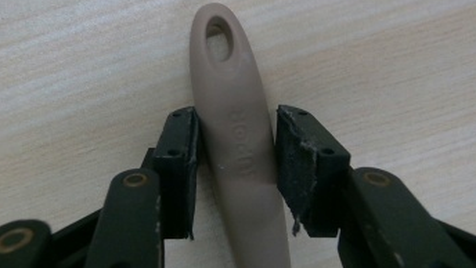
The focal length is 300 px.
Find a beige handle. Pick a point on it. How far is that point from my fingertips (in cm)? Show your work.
Where the fingertips would meet: at (238, 129), depth: about 11.4 cm
Beige handle: at (229, 91), depth: about 9.0 cm
Forward = object depth - fingertip depth = 9.0 - 11.4 = -2.4 cm
Right of the fingertips: about -0.5 cm
Down from the fingertips: about -1.3 cm
Straight-line distance = sqrt(forward^2 + right^2 + down^2) = sqrt((-2.4)^2 + (-0.5)^2 + (-1.3)^2) = 2.8 cm
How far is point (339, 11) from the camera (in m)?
0.118
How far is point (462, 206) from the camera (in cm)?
13.2
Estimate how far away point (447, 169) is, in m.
0.128
